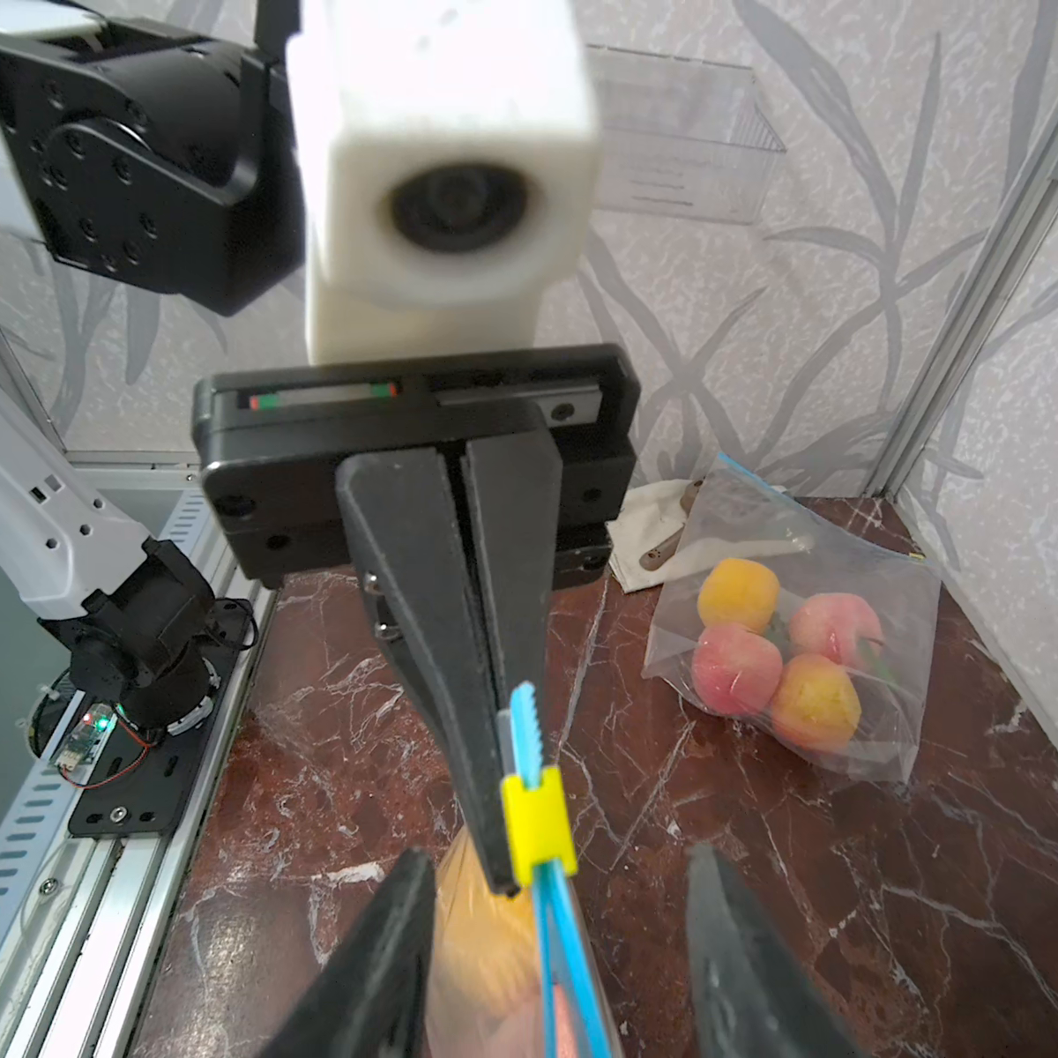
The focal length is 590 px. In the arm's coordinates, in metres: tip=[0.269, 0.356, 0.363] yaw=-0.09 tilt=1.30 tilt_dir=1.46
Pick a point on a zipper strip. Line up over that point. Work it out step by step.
Zipper strip: pixel (525, 725)
Going straight down, the gripper lands at: (558, 877)
Gap right in the picture ≈ -0.007 m
Gap up in the picture ≈ 0.022 m
Picture right, in the arm's axes = (cos(yaw), sin(yaw)) = (cos(-0.09), sin(-0.09)) = (0.996, -0.090)
Picture up, in the arm's axes = (-sin(yaw), cos(yaw)) = (0.090, 0.996)
Move = gap right * picture right + gap up * picture up = -0.007 * (0.996, -0.090) + 0.022 * (0.090, 0.996) = (-0.005, 0.023) m
Goal = tip + move = (0.269, 0.356) + (-0.005, 0.023) = (0.264, 0.379) m
Length of the move = sqrt((-0.005)^2 + 0.023^2) = 0.024 m
Already lined up (within 0.02 m)? 0.024 >= 0.02, so no
